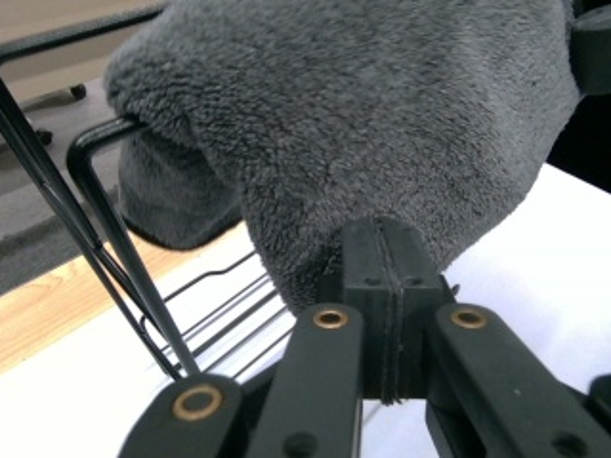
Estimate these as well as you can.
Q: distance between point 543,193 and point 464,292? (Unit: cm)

About 19 centimetres apart.

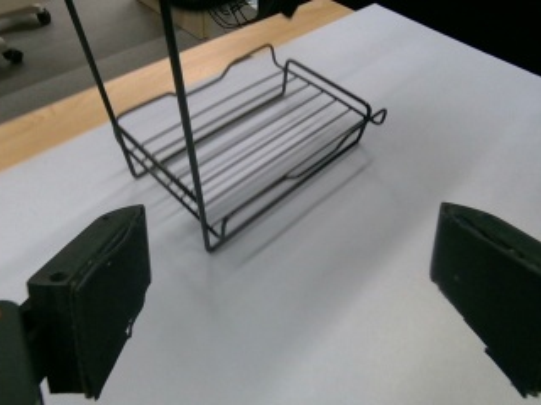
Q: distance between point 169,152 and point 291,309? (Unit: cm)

About 19 centimetres apart.

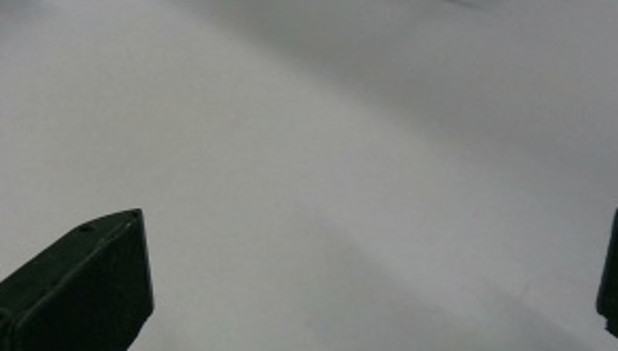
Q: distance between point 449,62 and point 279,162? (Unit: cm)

About 8 centimetres apart.

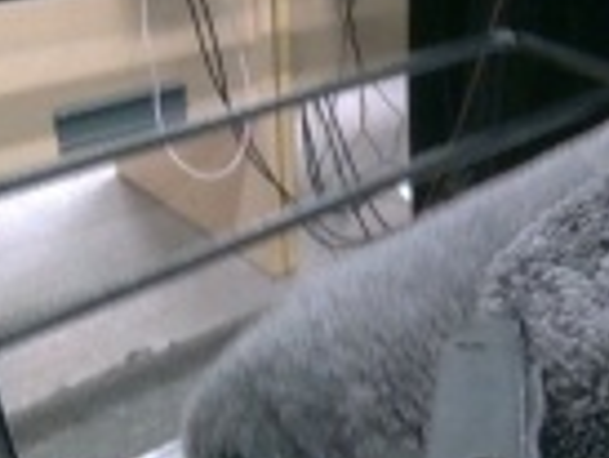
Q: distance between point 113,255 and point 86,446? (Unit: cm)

About 54 centimetres apart.

